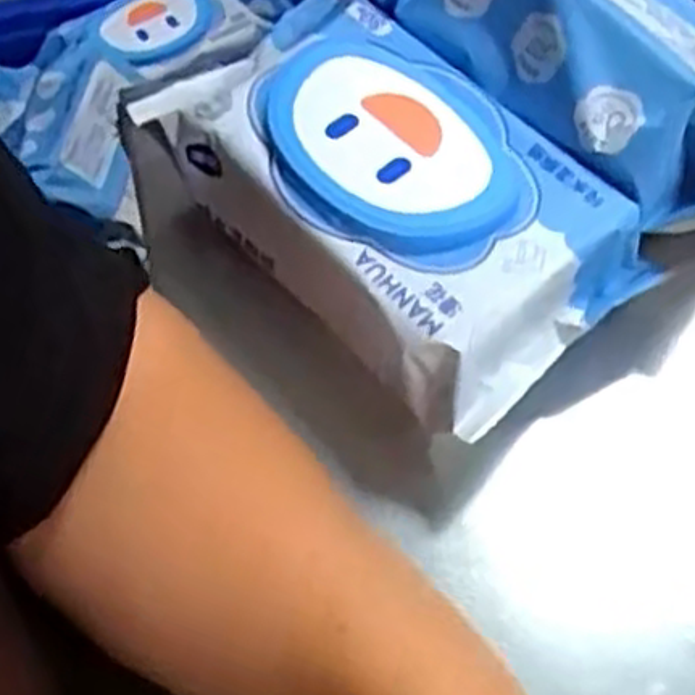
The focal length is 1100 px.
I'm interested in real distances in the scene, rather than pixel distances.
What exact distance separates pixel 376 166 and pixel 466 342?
3.02 inches

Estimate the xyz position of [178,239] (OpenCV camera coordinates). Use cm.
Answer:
(-7.8, -5.0, 51.3)

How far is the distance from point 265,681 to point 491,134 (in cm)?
21.1

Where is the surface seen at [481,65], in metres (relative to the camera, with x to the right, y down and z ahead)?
(0.054, -0.113, 0.434)

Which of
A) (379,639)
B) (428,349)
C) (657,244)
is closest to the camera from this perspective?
(379,639)

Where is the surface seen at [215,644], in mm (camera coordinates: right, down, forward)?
(-39, 88, 330)

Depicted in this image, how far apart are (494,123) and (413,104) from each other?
3.1 centimetres

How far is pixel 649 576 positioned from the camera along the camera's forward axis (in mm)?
497

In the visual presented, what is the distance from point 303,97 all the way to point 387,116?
3.2 cm

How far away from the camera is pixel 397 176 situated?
401 mm

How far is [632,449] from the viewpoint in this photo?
0.49 m

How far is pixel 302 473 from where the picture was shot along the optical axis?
0.34m

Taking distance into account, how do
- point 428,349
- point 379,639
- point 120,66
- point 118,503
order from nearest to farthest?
point 379,639
point 118,503
point 428,349
point 120,66

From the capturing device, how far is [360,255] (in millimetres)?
392

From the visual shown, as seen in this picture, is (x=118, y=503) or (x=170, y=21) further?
(x=170, y=21)

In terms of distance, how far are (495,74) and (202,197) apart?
133 mm

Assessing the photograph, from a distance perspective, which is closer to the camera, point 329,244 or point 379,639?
point 379,639

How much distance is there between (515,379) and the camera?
401mm

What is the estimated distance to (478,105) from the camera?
42.0 cm

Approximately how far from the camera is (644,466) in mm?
490

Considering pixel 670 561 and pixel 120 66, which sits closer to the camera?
pixel 670 561

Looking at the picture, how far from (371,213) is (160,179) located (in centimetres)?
13.9

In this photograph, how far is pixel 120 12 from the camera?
0.93 meters
